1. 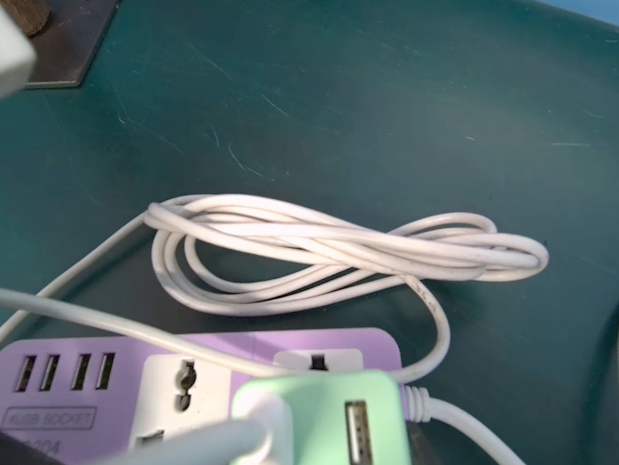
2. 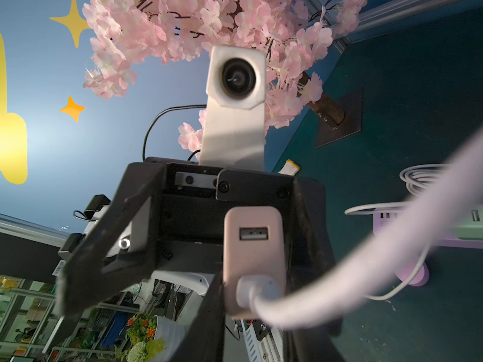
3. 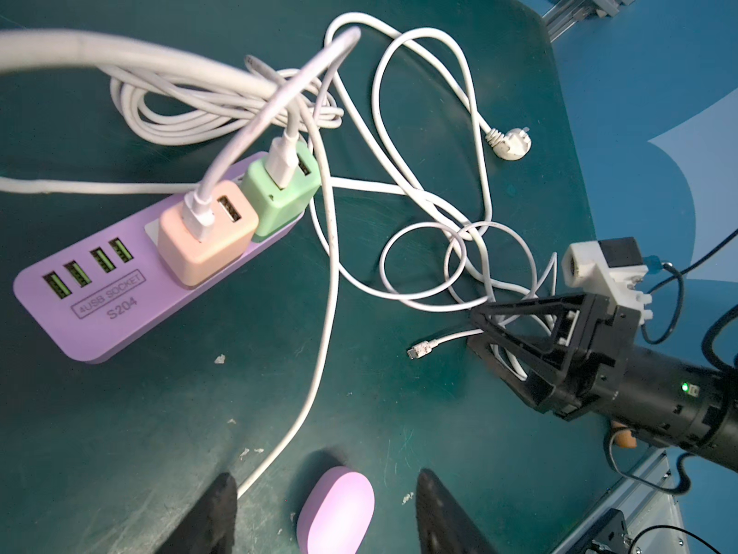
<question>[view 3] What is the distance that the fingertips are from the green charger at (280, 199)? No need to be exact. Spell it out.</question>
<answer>Twelve centimetres.</answer>
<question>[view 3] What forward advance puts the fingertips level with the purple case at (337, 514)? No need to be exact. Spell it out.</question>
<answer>Six centimetres.</answer>
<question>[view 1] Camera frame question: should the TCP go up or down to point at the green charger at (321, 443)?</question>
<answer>Up.</answer>
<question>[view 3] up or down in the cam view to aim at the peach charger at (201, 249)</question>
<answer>Up.</answer>
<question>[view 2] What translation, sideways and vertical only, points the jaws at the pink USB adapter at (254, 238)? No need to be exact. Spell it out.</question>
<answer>Right: zero centimetres, up: two centimetres.</answer>
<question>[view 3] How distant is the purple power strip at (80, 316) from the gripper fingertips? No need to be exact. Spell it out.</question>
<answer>Thirteen centimetres.</answer>
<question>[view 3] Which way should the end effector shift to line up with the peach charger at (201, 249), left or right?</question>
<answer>Left.</answer>
